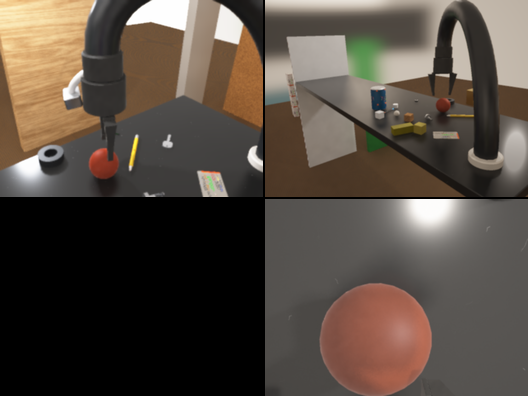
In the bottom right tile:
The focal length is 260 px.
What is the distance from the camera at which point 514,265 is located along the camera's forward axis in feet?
0.604

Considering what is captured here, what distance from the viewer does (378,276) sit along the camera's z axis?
187 millimetres

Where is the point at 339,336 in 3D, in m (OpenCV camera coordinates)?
(-0.029, 0.019, 0.132)

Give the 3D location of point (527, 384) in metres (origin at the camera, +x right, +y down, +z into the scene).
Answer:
(0.098, 0.065, 0.200)

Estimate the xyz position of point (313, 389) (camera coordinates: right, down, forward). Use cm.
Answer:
(-6.5, 7.2, 20.4)

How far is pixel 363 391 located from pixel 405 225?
4.35 inches

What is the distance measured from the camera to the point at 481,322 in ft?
0.630

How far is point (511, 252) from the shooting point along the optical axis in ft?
0.599

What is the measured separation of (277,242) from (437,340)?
13.5 centimetres

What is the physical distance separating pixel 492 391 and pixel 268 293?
18.2cm

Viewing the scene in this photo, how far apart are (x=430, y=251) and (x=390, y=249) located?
28mm

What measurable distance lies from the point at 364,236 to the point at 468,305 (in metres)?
0.089

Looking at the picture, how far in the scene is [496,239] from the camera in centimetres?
18.1

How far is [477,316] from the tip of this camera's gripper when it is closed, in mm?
116

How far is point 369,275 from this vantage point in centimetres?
18.7

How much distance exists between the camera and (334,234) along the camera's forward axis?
18.2 cm

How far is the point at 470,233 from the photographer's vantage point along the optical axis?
0.181 m

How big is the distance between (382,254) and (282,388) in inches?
5.17

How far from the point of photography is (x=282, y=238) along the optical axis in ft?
0.601
